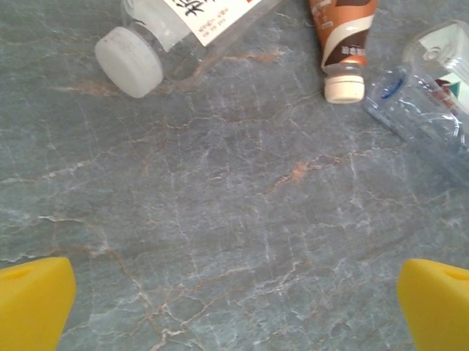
> To keep the cream cap located at (345, 89) from colliding with the white-labelled bottle located at (190, 3), which sideways direction in the image should it not be moved, right or left?
left
> To set a block down between the white-labelled bottle located at (190, 3) and the cream cap located at (345, 89) in the image, which side of the cream cap located at (345, 89) should it go on, left or right?
left
